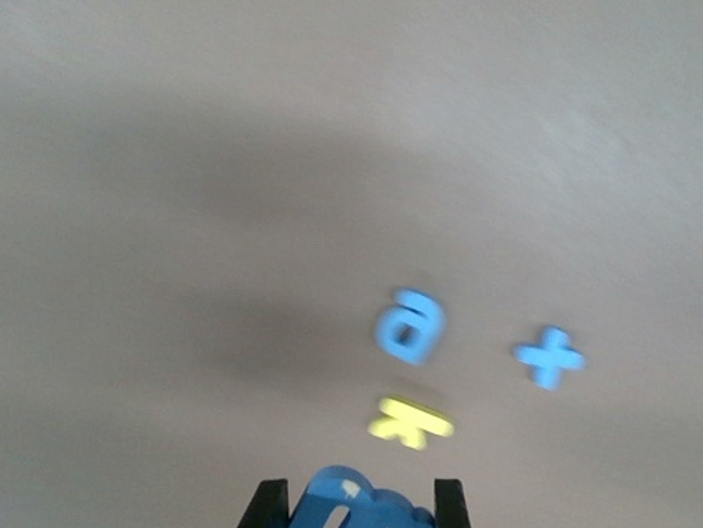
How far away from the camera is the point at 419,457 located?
0.289 meters

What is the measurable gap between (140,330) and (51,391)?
60 mm

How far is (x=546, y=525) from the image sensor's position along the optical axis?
288 mm

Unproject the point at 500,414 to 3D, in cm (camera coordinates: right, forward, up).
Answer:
(7.5, 28.0, -7.5)

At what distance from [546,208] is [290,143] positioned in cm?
12.0

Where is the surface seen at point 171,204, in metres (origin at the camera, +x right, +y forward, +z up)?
(-0.083, 0.277, 0.027)

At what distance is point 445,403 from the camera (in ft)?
0.925

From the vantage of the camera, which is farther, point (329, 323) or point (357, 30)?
point (329, 323)

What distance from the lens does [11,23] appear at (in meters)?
0.269

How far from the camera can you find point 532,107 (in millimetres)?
252

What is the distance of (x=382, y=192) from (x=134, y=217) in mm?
117

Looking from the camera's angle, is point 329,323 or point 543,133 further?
point 329,323

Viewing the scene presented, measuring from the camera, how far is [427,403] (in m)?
0.283

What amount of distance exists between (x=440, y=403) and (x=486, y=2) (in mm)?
185

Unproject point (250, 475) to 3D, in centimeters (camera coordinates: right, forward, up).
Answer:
(-5.3, 29.9, -11.1)

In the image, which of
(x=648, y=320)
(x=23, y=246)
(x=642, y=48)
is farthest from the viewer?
(x=23, y=246)

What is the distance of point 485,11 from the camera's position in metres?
0.247

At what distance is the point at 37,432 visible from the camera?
1.007ft

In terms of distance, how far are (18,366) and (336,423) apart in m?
0.164

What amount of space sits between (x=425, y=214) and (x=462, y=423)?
0.349ft

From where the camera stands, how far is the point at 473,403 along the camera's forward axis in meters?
0.280

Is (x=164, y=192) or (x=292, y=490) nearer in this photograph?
(x=164, y=192)

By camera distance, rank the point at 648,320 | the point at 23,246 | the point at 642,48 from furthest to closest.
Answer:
the point at 23,246, the point at 648,320, the point at 642,48
